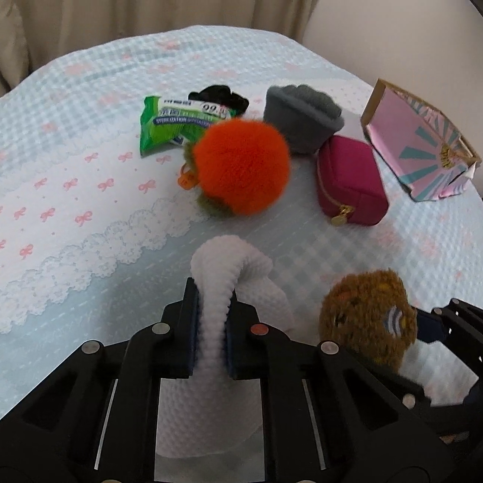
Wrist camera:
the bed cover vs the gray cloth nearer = The bed cover.
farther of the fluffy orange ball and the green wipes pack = The green wipes pack.
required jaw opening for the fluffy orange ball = 6.9 centimeters.
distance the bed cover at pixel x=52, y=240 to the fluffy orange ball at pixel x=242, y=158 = 16.0 centimeters.
